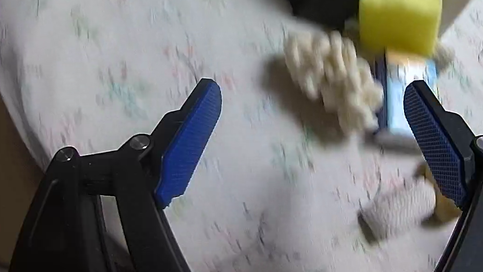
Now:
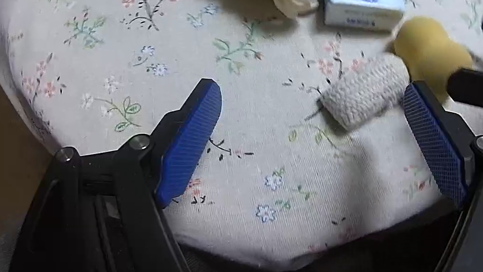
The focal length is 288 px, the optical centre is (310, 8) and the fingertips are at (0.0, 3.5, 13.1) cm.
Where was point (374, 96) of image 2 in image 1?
[403, 215]
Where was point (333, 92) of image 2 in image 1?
[371, 206]
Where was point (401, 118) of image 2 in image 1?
[418, 231]
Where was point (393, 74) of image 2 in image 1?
[422, 196]
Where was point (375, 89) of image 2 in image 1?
[405, 208]
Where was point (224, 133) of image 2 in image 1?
[274, 234]
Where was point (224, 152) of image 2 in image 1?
[273, 252]
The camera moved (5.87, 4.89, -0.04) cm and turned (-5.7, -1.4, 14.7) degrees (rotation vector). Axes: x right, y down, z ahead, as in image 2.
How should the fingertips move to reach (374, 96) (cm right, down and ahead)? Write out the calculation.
Same point in image 1: (403, 215)
Lens distortion: too large to triangulate
Estimated depth ≈ 14.1 cm
Right of the camera ≈ 3.3 cm
Down from the camera ≈ 4.6 cm
From the fingertips = (right, down, depth) - fingertips = (3.3, 4.6, 14.1) - (0.0, 3.5, 13.1) = (3.3, 1.1, 1.0) cm
Would closing now pinch that exact spot? maybe
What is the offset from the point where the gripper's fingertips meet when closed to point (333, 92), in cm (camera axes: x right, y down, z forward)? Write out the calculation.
Same point in image 1: (371, 206)
Lens distortion: too large to triangulate
Estimated depth ≈ 14.5 cm
Right of the camera ≈ 1.2 cm
Down from the camera ≈ 4.4 cm
From the fingertips = (right, down, depth) - fingertips = (1.2, 4.4, 14.5) - (0.0, 3.5, 13.1) = (1.2, 0.9, 1.4) cm
Would closing now pinch that exact spot? maybe
